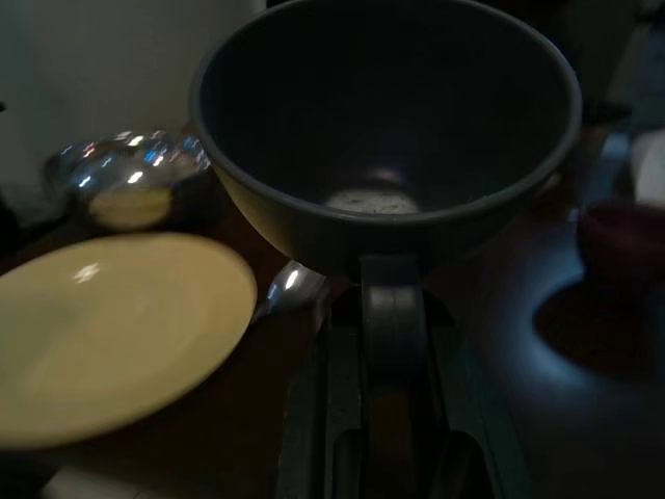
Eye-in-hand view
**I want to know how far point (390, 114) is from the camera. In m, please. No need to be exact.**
0.16 meters or so.

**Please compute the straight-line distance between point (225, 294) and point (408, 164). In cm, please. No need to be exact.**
About 19 centimeters, straight-line.

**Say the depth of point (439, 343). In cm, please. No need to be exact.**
I'd say 8 centimeters.

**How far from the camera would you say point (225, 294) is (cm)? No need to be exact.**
Depth: 31 centimeters.

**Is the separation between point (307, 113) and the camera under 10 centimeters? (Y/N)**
N

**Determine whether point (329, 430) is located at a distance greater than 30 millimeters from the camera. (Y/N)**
Y

